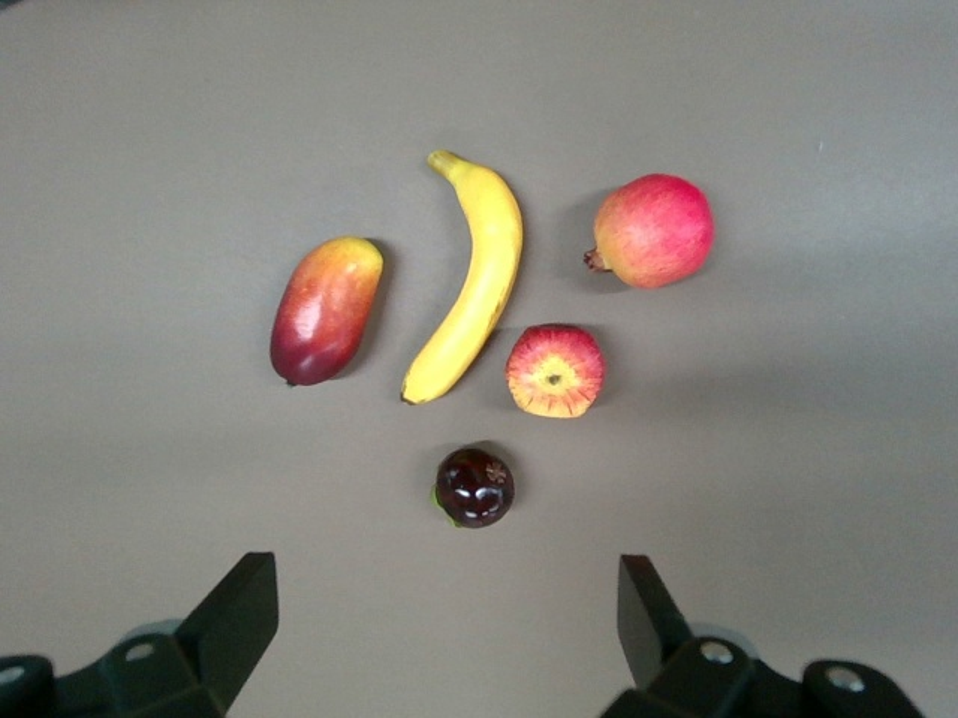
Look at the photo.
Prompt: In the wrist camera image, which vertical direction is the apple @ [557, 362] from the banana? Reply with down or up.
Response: down

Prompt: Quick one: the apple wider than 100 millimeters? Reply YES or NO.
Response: NO

